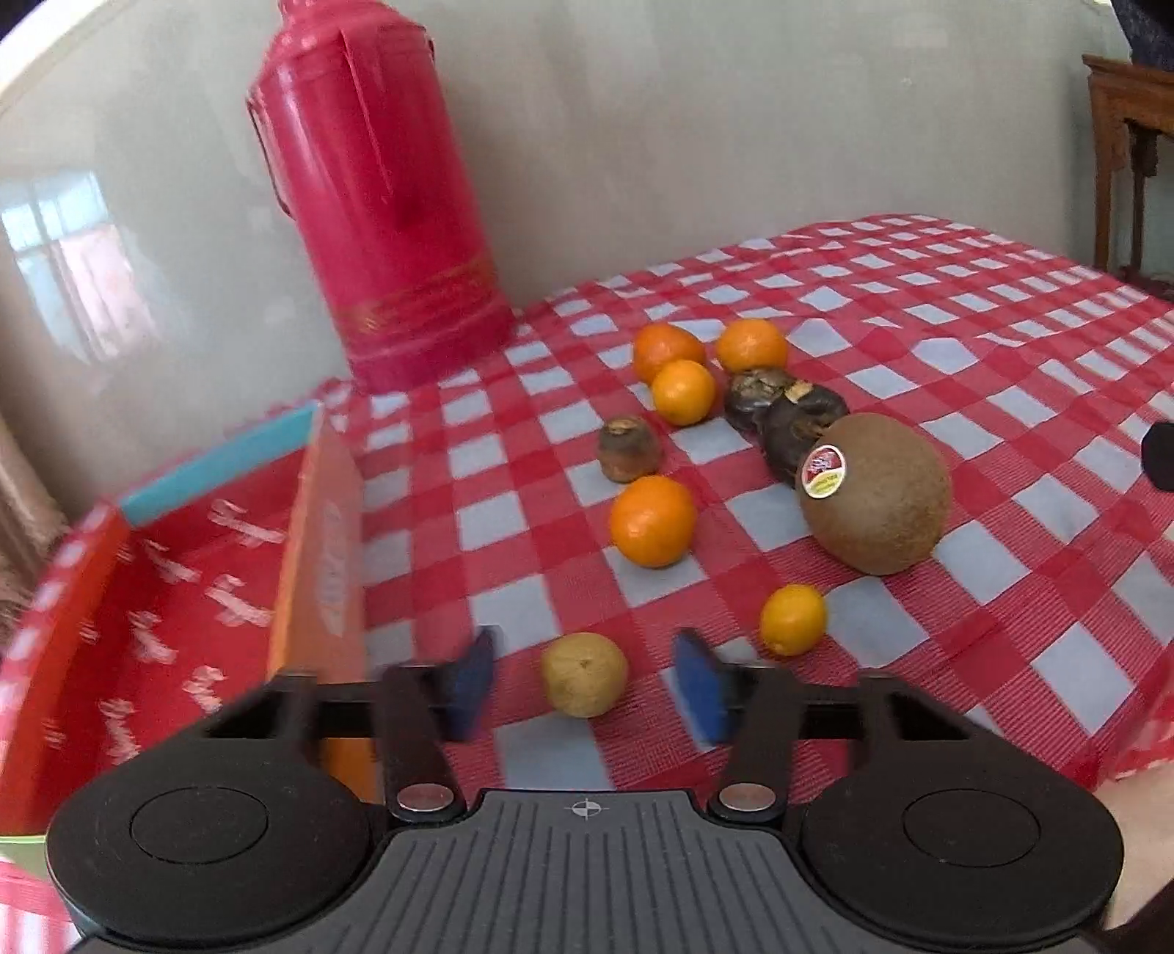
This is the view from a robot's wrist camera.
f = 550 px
If a slot were just wide enough for the small yellow-brown fruit at (x=585, y=667) to pass through, could the large brown kiwi-like fruit at (x=882, y=521) pass through it too?
no

Which would be less likely to stick out past the edges of a small coaster if placed on it, the small yellow-brown fruit at (x=585, y=667) or the large brown kiwi-like fruit at (x=882, y=521)?
the small yellow-brown fruit

Suppose the large brown kiwi-like fruit at (x=882, y=521) gets flicked horizontally so it crosses the whole picture before leaving. Does it go left or right?
left

A vertical partition drawn in the image halfway between the small yellow-brown fruit at (x=585, y=667) and the large brown kiwi-like fruit at (x=882, y=521) splits the picture in two. Which part holds the large brown kiwi-like fruit at (x=882, y=521): right or left?
right

If a scanner read this picture from top to bottom, which of the large brown kiwi-like fruit at (x=882, y=521) or the small yellow-brown fruit at (x=585, y=667) would get scanned first?
the large brown kiwi-like fruit

Sweeping a ruler's edge bottom-to-top across the picture, which object does it meet first, the large brown kiwi-like fruit at (x=882, y=521) or the small yellow-brown fruit at (x=585, y=667)?
the small yellow-brown fruit

